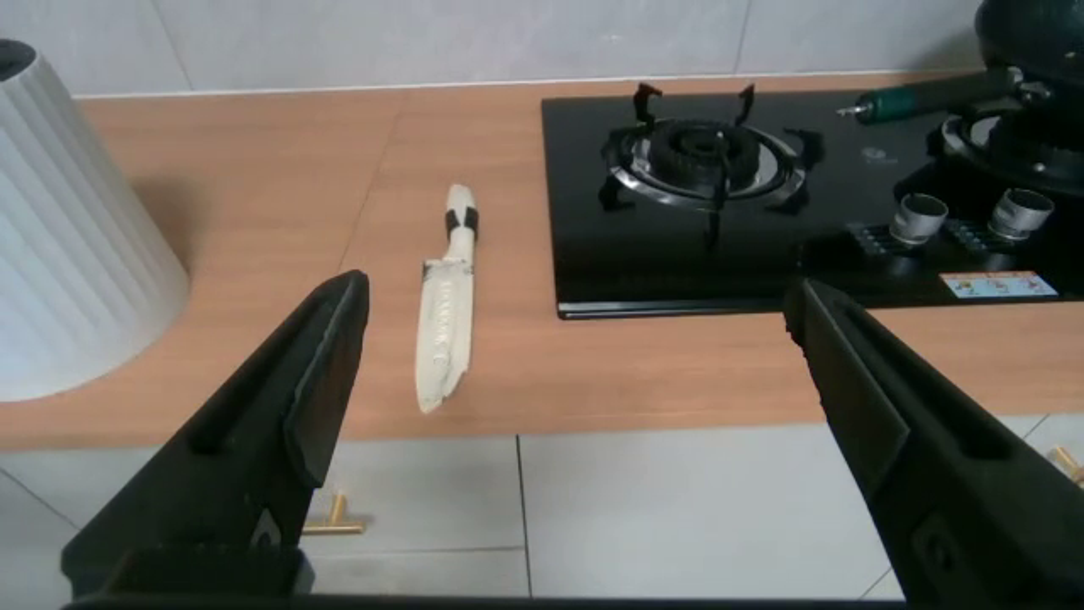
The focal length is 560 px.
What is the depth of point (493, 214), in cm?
53.8
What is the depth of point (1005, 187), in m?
0.554
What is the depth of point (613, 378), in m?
0.394
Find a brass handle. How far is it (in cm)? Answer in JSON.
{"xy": [336, 526], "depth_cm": 46.3}
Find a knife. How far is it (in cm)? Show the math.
Pixel: (446, 321)
Edges: (422, 297), (471, 301)
Size in the image = √((471 − 422)² + (301 − 297)²) = 49 px
Real size ≈ 3.9 cm
Depth = focal length × real size ÷ size in the image = 560 × 3.9 ÷ 49 = 44.6 cm
